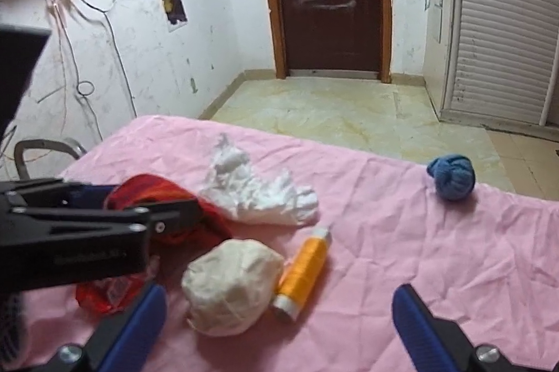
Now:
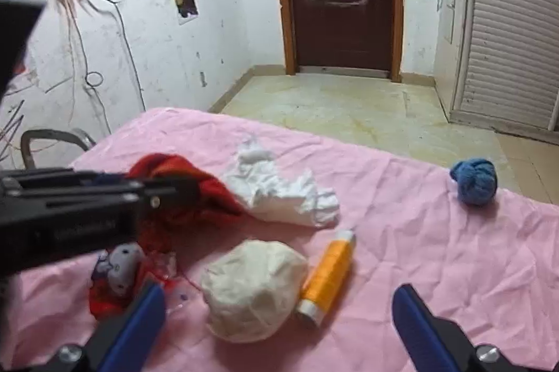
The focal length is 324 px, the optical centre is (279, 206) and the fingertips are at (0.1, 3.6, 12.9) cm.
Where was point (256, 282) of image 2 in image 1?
[229, 278]
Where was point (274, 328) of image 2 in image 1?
[249, 322]
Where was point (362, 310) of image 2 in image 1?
[337, 305]
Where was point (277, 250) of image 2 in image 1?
[251, 247]
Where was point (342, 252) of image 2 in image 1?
[316, 249]
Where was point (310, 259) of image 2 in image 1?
[288, 256]
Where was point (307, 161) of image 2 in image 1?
[287, 163]
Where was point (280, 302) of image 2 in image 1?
[253, 296]
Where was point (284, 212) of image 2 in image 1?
[265, 213]
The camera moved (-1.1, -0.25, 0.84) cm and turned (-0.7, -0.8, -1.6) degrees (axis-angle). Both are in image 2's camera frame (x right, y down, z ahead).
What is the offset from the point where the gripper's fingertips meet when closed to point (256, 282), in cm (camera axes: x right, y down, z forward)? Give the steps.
In image 1: (229, 278)
Lens distortion: small
With the camera's turn undone = (229, 278) rotated by (0.7, 0.8, 1.6) degrees = (232, 272)
Parallax in x = 232 − 256 = -24 px
Pixels from centre = 232 − 279 = -47 px
Depth = (focal length × move right − pixels from centre × move ahead) / parallax = (324 × (-1.1) − (-47) × 0.84) / (-24) = (-356.4 − (-39.48)) / (-24) = -316.92 / (-24) = 13.2 cm
Right of the camera = (x − centre x) × depth / focal length = (256 − 279) × 13.2 / 324 = -0.9 cm
Down from the camera = (y − centre y) × depth / focal length = (282 − 206) × 13.2 / 324 = 3.1 cm
From the fingertips = (right, down, depth) − fingertips = (-0.9, 3.1, 13.2) − (0.1, 3.6, 12.9) = (-1.0, -0.5, 0.3) cm
Between the fingers? yes
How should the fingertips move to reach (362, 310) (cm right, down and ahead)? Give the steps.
In image 1: (337, 305)
Lens distortion: too large to triangulate
Depth ≈ 16.0 cm
Right of the camera ≈ 4.4 cm
Down from the camera ≈ 5.5 cm
From the fingertips = (right, down, depth) − fingertips = (4.4, 5.5, 16.0) − (0.1, 3.6, 12.9) = (4.3, 1.9, 3.1) cm
Between the fingers? no
